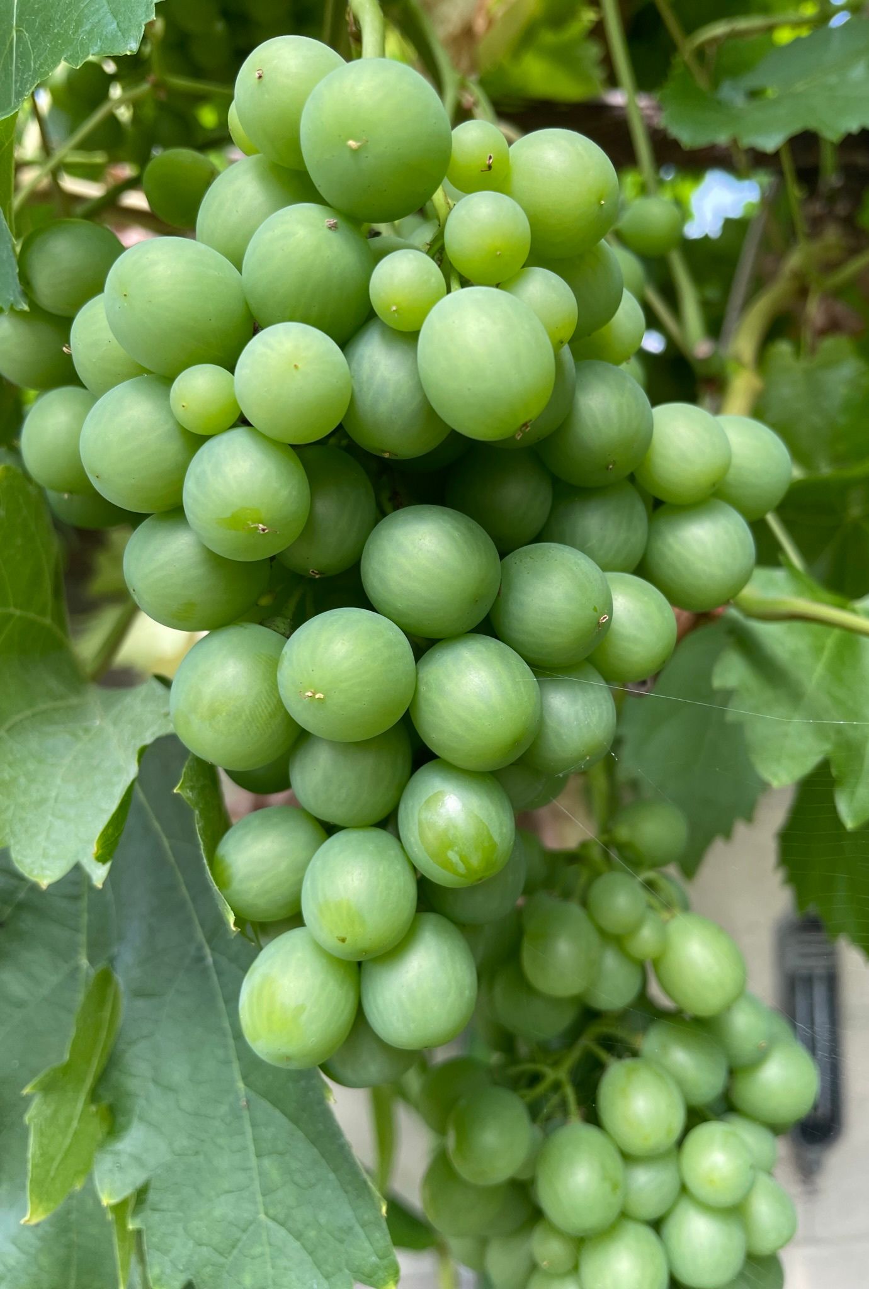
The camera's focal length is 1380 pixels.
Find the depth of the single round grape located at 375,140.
7 in
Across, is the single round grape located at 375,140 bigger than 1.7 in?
no
